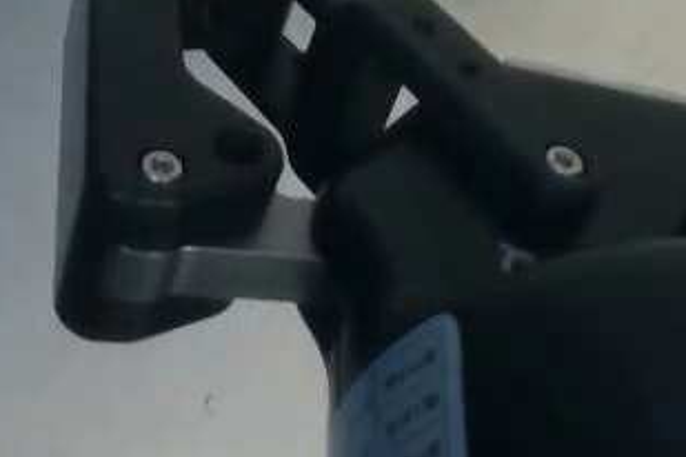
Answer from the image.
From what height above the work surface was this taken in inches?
The camera is at 11.3 inches.
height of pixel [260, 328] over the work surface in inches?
It's 0.0 inches up.
